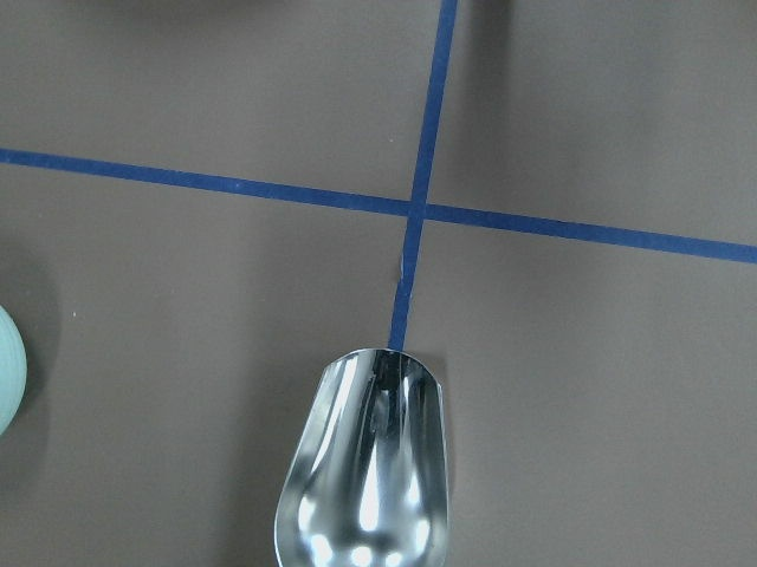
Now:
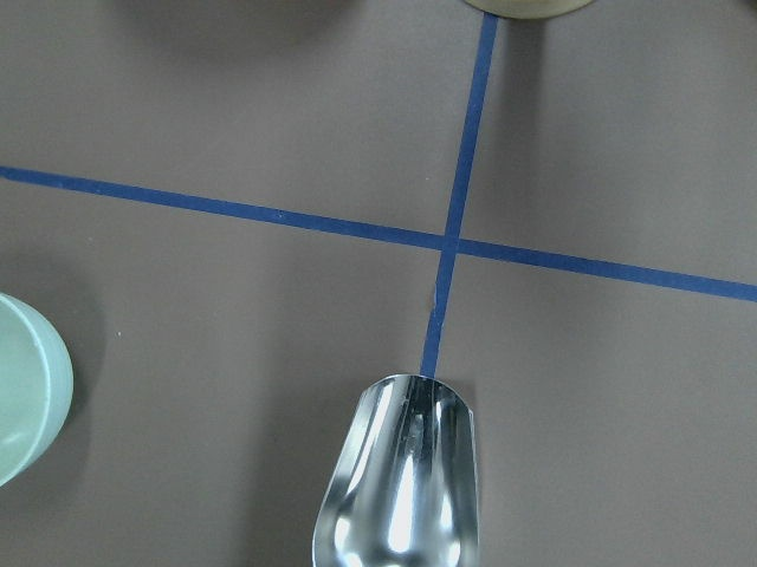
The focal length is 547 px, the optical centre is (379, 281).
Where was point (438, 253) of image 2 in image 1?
[404, 220]
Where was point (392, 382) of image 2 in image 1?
[356, 357]
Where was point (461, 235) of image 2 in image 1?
[429, 200]
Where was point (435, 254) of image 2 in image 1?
[402, 221]
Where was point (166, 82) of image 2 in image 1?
[113, 45]
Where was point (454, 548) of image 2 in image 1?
[423, 526]
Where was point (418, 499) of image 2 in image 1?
[386, 477]
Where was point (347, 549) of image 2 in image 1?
[312, 530]
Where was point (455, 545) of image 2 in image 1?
[424, 523]
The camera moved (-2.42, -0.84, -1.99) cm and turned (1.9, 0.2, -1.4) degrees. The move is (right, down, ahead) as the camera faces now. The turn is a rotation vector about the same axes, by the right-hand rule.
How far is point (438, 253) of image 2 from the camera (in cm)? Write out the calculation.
Same point in image 1: (404, 220)
Lens distortion: small
Without the rotation = (404, 220) rotated by (-1.9, -0.2, 1.4) degrees = (403, 239)
Parallax in x = 403 - 438 = -35 px
Pixels from centre = 403 - 379 = 24 px
Depth = (focal length × move right - pixels from centre × move ahead) / parallax = (547 × (-2.42) - 24 × (-1.99)) / (-35) = (-1323.74 - (-47.76)) / (-35) = -1275.98 / (-35) = 36.5 cm
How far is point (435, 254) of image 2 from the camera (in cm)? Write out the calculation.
Same point in image 1: (402, 221)
Lens distortion: small
Without the rotation = (402, 221) rotated by (-1.9, -0.2, 1.4) degrees = (401, 240)
Parallax in x = 401 - 435 = -34 px
Pixels from centre = 401 - 379 = 22 px
Depth = (focal length × move right - pixels from centre × move ahead) / parallax = (547 × (-2.42) - 22 × (-1.99)) / (-34) = (-1323.74 - (-43.78)) / (-34) = -1279.96 / (-34) = 37.6 cm
